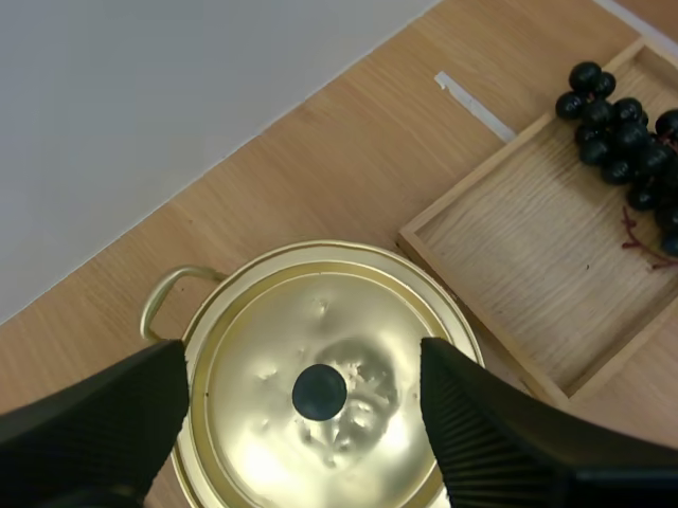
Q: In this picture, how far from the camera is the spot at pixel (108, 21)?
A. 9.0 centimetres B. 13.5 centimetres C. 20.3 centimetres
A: C
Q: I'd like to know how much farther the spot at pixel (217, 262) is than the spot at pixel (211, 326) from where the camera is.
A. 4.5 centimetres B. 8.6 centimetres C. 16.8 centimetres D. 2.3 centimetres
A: B
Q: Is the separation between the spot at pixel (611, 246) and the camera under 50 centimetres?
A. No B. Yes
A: B
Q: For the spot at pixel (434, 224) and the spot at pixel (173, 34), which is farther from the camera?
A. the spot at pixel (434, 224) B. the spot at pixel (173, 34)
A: A
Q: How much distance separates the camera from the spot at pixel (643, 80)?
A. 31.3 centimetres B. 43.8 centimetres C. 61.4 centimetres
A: A
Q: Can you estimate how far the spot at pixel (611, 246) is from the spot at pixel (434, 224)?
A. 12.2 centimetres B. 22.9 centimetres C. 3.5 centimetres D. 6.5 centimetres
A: A
